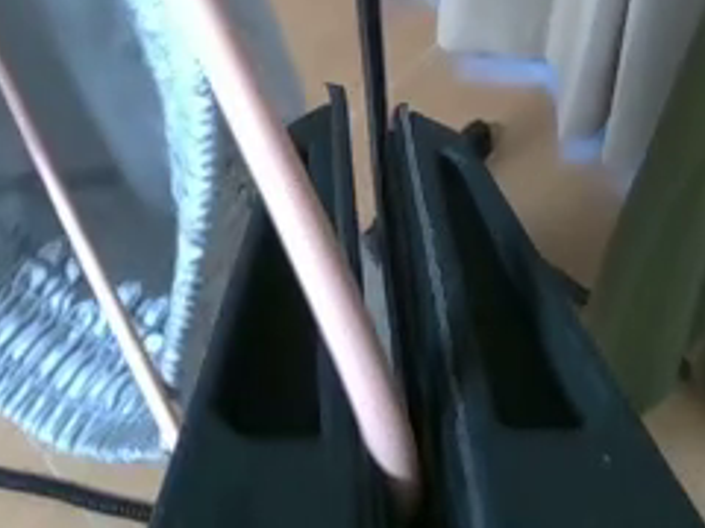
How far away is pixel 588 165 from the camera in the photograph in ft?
3.928

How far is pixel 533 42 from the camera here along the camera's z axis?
120.3cm

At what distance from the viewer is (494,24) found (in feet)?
3.869

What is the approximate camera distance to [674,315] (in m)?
0.503

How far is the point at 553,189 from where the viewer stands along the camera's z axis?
119.5 cm

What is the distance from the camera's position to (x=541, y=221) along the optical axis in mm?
1189
